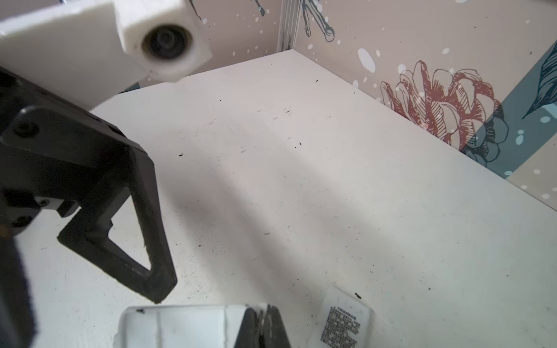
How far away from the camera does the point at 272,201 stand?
13.94 inches

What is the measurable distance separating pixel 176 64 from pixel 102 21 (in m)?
0.032

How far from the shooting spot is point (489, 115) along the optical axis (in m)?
0.471

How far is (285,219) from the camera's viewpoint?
1.107 feet

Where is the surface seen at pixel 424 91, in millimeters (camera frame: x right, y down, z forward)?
(311, -164, 540)

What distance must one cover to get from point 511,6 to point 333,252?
1.518ft

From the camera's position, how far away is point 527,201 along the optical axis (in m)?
0.421

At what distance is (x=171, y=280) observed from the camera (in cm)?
11.5

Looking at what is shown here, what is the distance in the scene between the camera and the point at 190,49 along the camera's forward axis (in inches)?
4.40

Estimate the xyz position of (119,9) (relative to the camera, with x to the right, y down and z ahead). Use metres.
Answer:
(-0.060, -0.057, 0.086)

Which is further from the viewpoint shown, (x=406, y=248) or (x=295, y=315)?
(x=406, y=248)

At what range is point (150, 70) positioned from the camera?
0.111m

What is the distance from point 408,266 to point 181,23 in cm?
34.6

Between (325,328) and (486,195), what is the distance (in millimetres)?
367

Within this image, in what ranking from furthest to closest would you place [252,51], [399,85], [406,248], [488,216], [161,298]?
[252,51]
[399,85]
[488,216]
[406,248]
[161,298]

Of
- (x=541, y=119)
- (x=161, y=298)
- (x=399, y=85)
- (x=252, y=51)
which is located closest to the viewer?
(x=161, y=298)

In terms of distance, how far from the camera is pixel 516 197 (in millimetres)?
425

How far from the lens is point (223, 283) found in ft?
0.880

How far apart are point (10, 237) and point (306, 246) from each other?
0.288 m

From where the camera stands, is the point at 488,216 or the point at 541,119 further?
the point at 541,119

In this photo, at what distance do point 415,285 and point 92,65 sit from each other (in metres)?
0.364

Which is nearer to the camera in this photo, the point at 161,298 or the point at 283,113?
the point at 161,298

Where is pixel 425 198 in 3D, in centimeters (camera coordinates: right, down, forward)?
(23.5, 3.8, 39.7)
